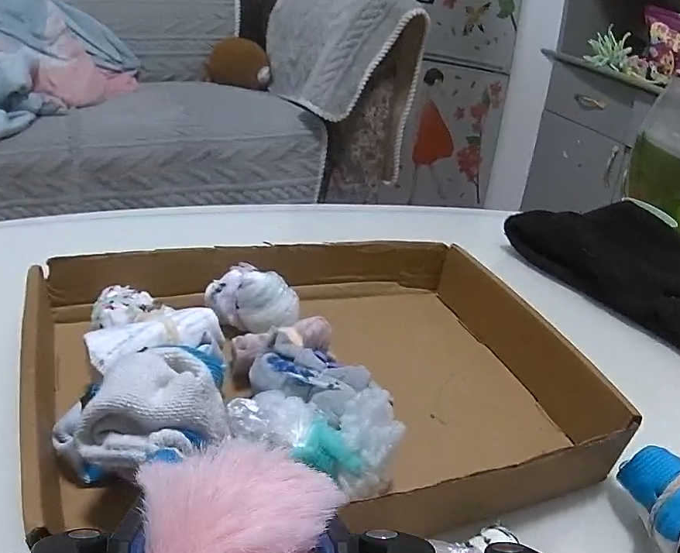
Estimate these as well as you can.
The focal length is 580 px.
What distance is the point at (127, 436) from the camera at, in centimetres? 20.9 cm
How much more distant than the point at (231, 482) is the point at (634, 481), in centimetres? 16.7 cm
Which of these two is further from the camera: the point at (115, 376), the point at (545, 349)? the point at (545, 349)
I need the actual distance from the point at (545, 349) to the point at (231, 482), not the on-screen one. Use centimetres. 30.7 cm
